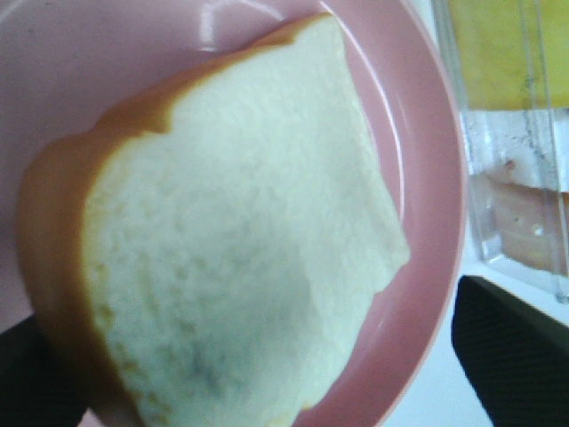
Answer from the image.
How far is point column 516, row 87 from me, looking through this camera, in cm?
19.2 cm
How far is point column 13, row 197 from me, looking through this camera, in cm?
12.7 cm
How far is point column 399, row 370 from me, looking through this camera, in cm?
19.2 cm
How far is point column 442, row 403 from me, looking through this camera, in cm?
24.9 cm
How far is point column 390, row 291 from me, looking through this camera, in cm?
20.4 cm
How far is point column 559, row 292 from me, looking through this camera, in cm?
21.0 cm
